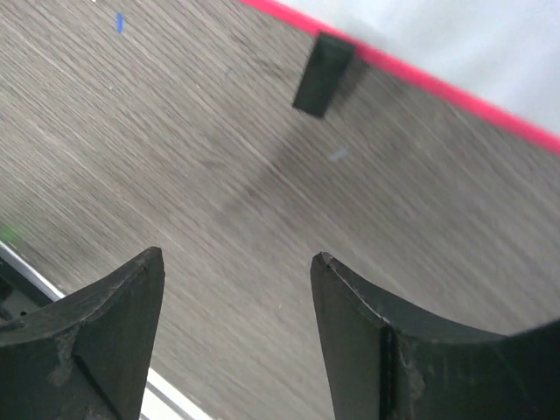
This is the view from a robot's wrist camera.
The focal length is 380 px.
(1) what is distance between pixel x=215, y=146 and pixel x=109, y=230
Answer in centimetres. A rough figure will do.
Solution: 8 cm
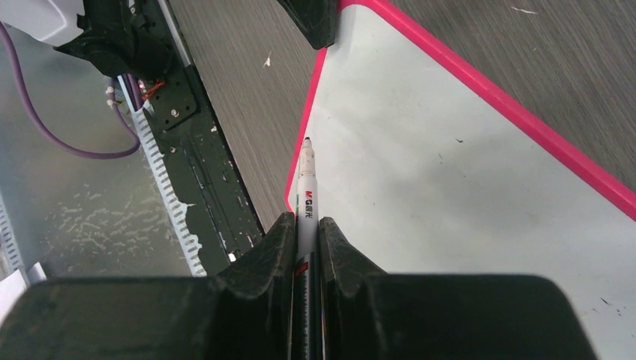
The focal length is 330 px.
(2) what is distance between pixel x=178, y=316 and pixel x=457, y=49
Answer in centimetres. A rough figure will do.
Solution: 40 cm
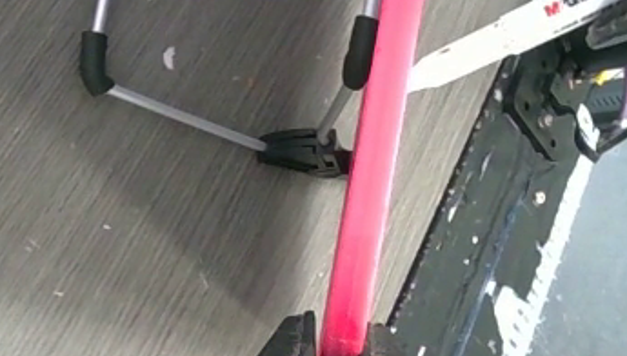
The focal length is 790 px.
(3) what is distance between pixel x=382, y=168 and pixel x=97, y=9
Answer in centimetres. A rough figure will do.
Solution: 25 cm
